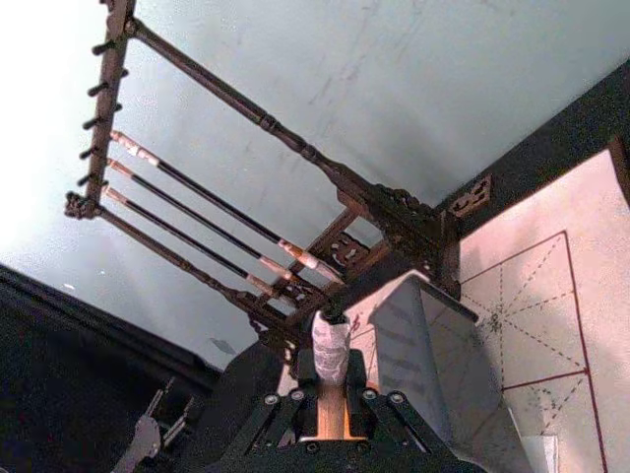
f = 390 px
What distance is pixel <545, 264> from the camera at, in cm? Reply in plain English.
=> Its depth is about 25.2 cm.
How far from the camera would you say pixel <32, 284> is, in cm? Reply in plain English.
=> 99.2 cm, roughly.
What's the camera's distance to pixel <620, 276>, in cm? Reply in plain English.
=> I'd estimate 20.3 cm.
What's the z-distance of pixel <190, 458> from the camera, in cm? Reply in plain English.
=> Estimated at 81.6 cm.
